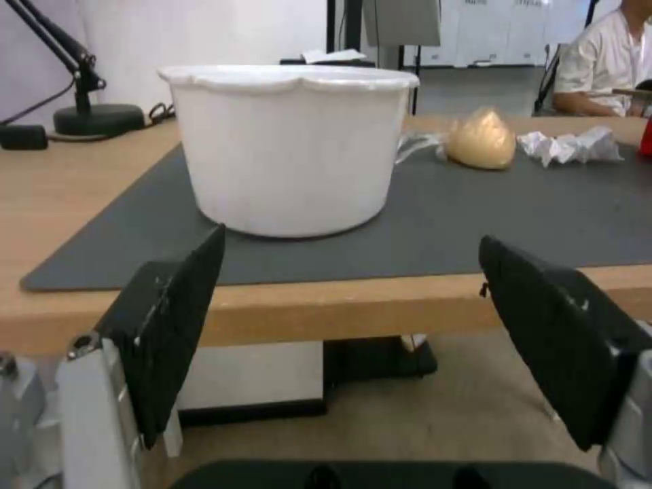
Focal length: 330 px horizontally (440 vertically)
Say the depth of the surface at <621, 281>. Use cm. 23.4 cm.
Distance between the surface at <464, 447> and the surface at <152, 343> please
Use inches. 46.5 in.
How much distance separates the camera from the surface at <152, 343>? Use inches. 3.2 in.
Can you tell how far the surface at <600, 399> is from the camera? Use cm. 7.5 cm.
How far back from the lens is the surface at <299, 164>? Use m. 0.235 m.
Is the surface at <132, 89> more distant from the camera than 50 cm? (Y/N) Y.
